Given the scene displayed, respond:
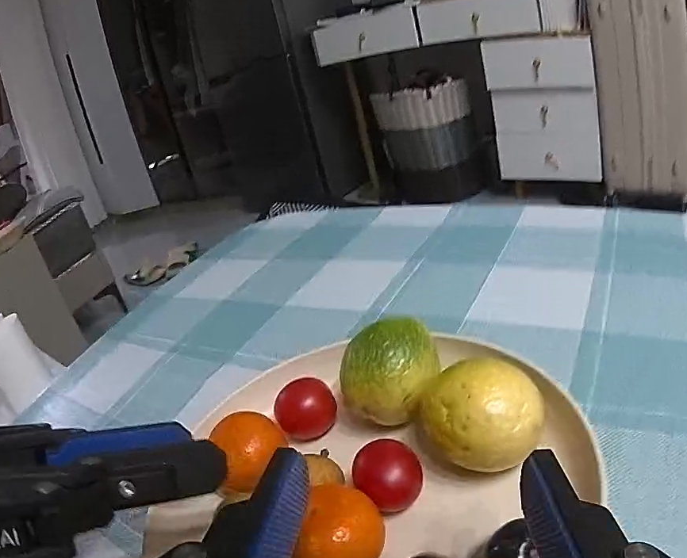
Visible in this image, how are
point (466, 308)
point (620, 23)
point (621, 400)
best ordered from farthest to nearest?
point (620, 23), point (466, 308), point (621, 400)

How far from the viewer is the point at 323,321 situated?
0.353 meters

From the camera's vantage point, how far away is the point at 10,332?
49.6 cm

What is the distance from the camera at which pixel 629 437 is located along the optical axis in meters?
0.187

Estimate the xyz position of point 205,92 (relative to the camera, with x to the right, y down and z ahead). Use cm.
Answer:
(-69.4, -92.2, 220.7)

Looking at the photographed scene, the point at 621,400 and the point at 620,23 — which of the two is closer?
the point at 621,400

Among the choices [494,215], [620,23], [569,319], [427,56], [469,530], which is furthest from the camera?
[427,56]

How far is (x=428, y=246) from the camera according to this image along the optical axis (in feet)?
1.357

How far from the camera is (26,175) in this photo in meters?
3.124

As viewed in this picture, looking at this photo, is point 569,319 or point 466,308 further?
point 466,308

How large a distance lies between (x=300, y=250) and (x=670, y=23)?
1.264 meters

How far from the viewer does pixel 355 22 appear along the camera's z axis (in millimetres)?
1530

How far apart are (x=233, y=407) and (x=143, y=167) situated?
2825mm

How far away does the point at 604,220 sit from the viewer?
37.9 centimetres

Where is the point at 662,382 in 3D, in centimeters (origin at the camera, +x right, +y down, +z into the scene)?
(16.3, 5.0, 20.7)

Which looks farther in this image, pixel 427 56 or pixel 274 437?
pixel 427 56

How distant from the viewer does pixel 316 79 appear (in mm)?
1830

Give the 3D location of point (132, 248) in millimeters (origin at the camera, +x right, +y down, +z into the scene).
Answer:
(-1132, -189, 2434)

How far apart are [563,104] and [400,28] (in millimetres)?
584

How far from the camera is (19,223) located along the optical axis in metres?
1.034

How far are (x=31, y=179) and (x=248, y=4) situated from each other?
220.5cm

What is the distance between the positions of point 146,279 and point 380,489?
1911mm

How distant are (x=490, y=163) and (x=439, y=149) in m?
0.200
